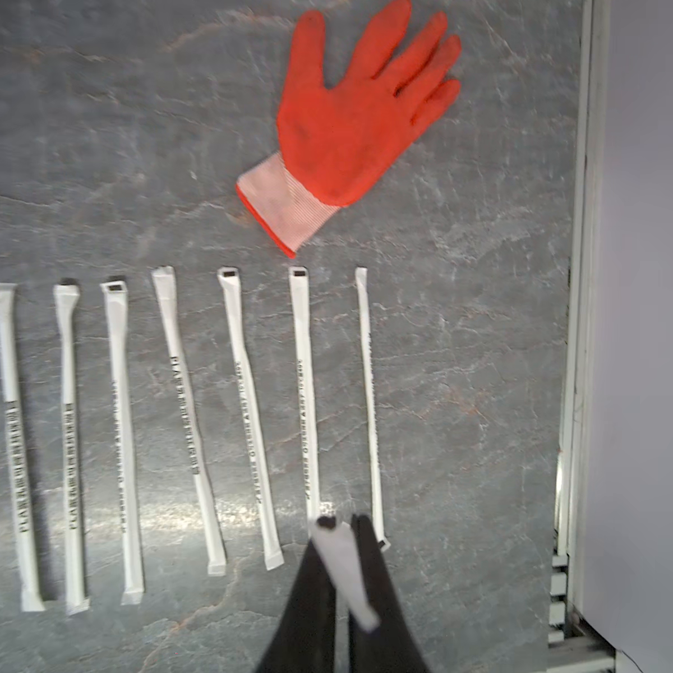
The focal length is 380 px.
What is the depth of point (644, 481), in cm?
36.4
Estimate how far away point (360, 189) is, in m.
0.308
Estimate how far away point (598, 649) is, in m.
0.398
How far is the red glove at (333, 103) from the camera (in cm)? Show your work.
True size ~ 19.2 cm
Edges: (241, 198), (405, 30)
Apparent size = sqrt((405 - 241)**2 + (198 - 30)**2) = 235 px
Distance from the camera = focal length * true size / apparent size = 380 * 19.2 / 235 = 31.0 cm
